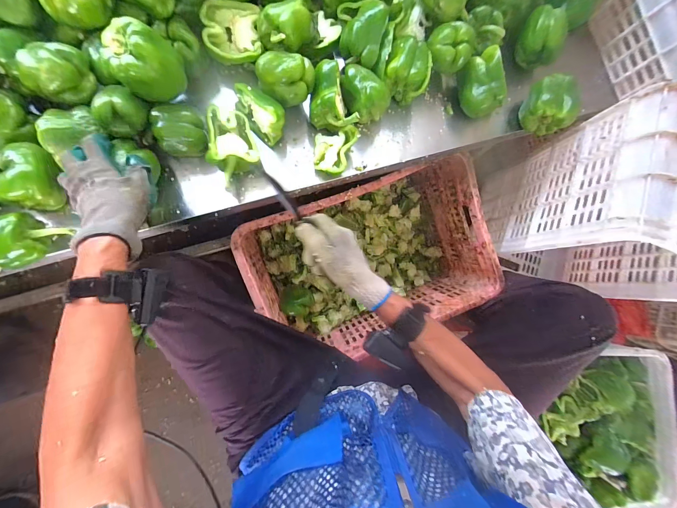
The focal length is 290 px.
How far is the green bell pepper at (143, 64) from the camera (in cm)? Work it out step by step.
Opposite edges: (102, 30), (185, 91)
True span ≈ 14.2 cm
Apparent span = √((185 - 102)² + (91 - 30)²) = 103 px
Depth = focal length × true span / apparent span = 290 × 14.2 / 103 = 40.0 cm
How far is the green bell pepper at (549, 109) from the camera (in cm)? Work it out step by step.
Opposite edges: (518, 109), (580, 109)
True span ≈ 11.6 cm
Apparent span = 580 - 518 = 62 px
Depth = focal length × true span / apparent span = 290 × 11.6 / 62 = 54.3 cm
